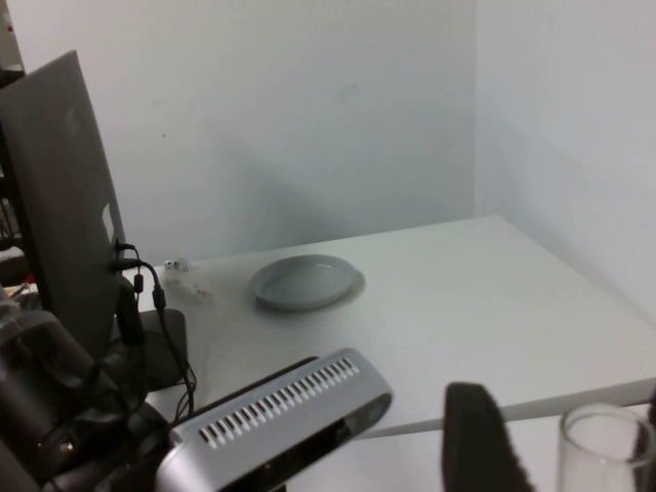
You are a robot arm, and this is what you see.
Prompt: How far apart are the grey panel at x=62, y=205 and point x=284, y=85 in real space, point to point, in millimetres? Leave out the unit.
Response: 606

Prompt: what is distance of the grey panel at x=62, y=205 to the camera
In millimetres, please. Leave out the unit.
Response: 583

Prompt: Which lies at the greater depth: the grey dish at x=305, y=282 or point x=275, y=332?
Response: grey dish at x=305, y=282

